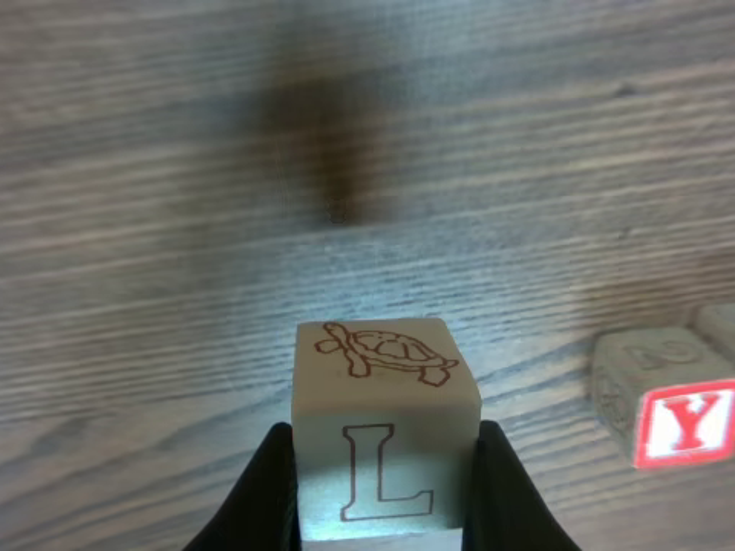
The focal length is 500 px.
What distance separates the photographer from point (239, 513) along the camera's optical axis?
0.206ft

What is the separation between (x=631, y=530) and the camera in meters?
0.204

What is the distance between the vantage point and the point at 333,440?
80mm

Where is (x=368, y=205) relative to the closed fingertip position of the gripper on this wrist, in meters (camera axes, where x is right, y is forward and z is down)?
(0.000, 0.046, -0.054)

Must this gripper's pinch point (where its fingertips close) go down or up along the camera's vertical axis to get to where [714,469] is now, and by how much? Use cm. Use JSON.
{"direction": "down", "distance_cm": 4.2}

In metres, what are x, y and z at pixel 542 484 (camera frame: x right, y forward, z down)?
(0.068, 0.190, 0.081)

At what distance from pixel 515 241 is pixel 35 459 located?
17.9cm

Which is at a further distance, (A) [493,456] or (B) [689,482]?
(B) [689,482]

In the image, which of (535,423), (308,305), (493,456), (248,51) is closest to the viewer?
(493,456)

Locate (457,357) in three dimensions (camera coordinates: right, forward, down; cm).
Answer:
(1.6, 9.0, 1.5)

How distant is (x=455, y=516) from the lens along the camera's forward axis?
87mm

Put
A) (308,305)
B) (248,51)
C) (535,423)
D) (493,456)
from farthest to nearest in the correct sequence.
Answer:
1. (535,423)
2. (308,305)
3. (248,51)
4. (493,456)

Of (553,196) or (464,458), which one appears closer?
(464,458)

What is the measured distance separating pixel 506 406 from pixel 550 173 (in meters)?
0.082

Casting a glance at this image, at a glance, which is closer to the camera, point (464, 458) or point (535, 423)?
point (464, 458)

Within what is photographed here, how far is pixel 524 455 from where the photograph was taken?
18.3 cm

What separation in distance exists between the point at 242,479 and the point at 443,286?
0.095m

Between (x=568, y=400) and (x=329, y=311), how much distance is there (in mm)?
91

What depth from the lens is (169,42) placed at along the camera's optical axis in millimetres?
122

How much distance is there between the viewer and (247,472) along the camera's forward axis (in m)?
0.074

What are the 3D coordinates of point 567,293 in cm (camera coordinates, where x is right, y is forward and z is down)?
(6.3, 15.6, 0.6)

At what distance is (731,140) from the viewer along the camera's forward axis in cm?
13.8

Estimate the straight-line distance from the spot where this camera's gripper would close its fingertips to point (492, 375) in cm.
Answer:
8.4

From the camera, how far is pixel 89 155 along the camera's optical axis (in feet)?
0.435

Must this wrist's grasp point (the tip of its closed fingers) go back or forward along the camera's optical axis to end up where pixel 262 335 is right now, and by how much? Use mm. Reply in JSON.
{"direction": "forward", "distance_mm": 63}

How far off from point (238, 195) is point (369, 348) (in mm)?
67

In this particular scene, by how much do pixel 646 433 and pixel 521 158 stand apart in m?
0.088
